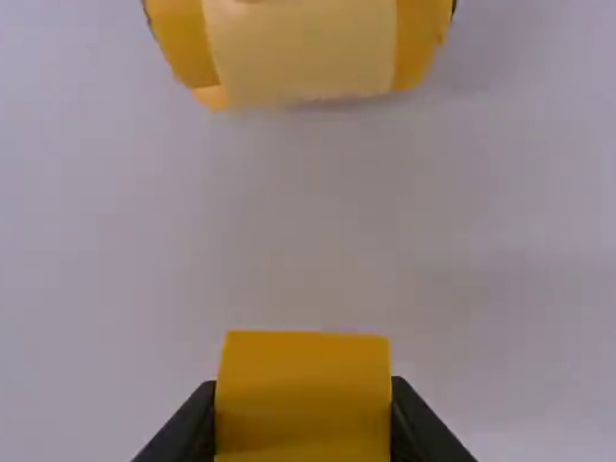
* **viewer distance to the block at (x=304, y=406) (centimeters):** 8.0
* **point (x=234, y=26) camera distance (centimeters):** 7.6
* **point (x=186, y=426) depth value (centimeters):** 7.0
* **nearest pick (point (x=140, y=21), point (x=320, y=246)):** point (x=140, y=21)
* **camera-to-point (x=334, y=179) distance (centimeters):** 12.5
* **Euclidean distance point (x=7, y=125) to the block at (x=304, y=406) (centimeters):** 10.8
